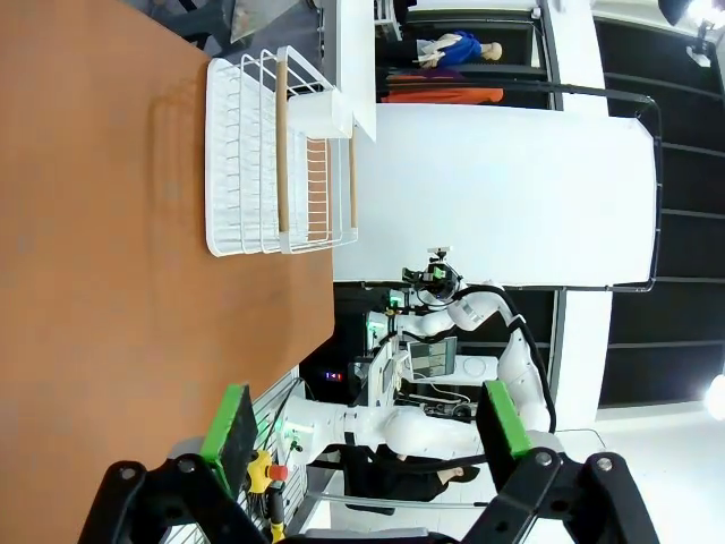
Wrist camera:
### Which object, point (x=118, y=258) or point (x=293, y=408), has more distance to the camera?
point (x=293, y=408)

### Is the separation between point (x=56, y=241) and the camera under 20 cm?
no

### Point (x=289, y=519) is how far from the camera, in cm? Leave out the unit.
106.5

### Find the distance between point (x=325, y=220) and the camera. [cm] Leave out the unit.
113.6

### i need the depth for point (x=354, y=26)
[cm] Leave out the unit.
128.4

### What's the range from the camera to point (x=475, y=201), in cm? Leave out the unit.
185.0

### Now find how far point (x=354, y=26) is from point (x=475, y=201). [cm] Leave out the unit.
96.2

